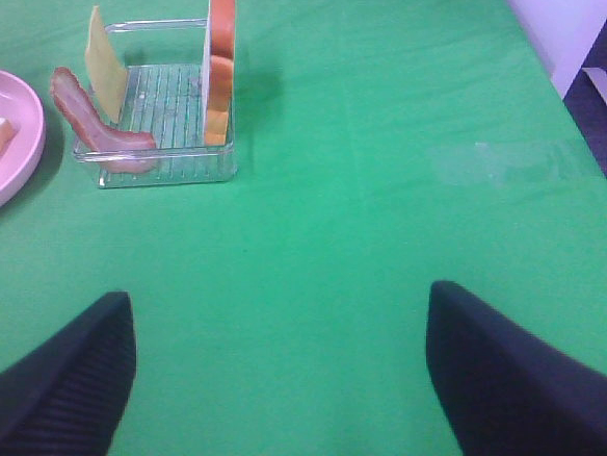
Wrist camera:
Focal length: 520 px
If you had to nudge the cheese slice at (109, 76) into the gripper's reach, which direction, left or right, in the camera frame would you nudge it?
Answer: Right.
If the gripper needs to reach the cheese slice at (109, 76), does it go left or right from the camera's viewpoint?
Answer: Left.
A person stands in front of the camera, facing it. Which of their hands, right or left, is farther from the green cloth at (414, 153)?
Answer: Right.
